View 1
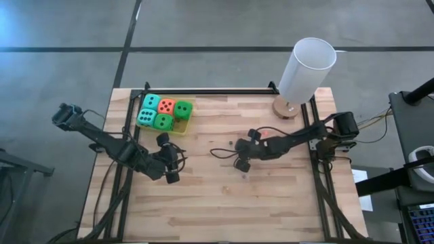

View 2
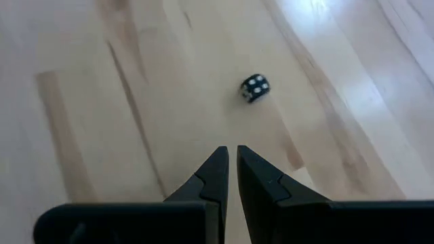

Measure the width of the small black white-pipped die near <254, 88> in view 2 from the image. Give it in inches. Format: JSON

{"estimate_in": 0.7}

